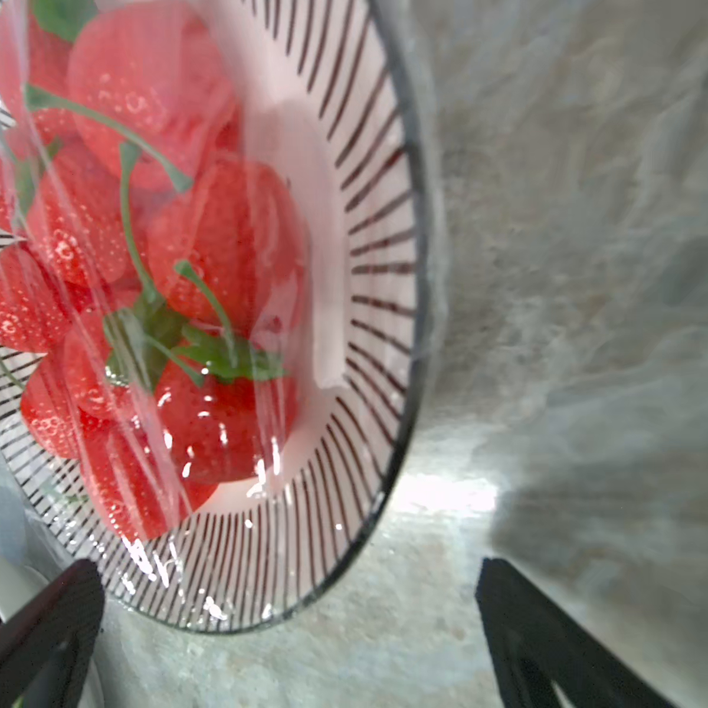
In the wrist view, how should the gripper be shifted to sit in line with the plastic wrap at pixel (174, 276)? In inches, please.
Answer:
1.3 inches to the left; 2.3 inches up
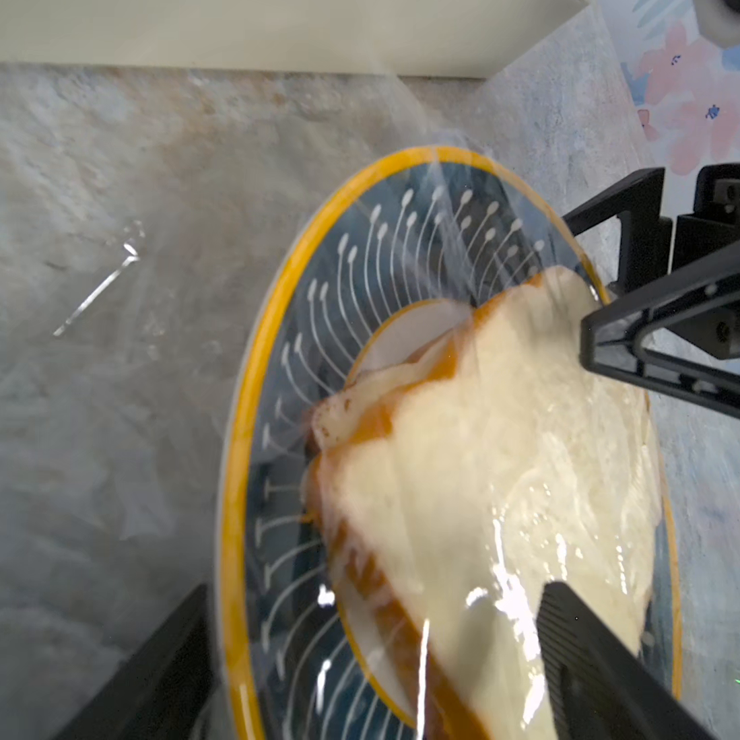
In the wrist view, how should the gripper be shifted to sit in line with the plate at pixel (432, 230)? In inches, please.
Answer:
0.6 inches to the right; 2.1 inches up
